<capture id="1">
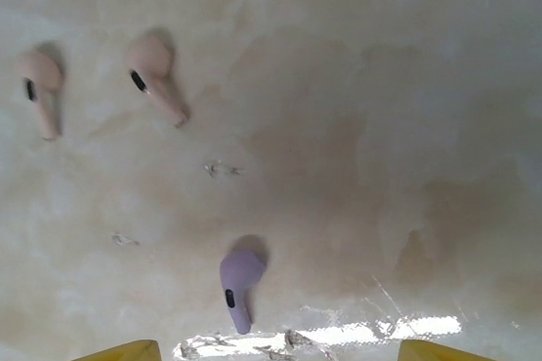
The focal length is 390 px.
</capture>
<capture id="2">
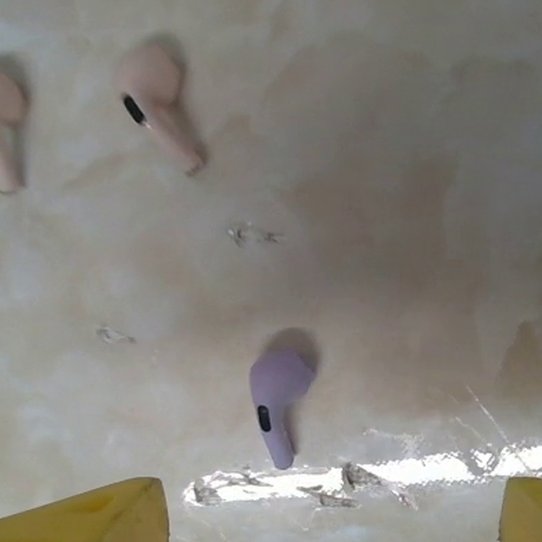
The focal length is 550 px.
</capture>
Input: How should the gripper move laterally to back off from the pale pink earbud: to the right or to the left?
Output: right
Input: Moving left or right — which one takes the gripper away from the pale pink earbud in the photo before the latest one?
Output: right
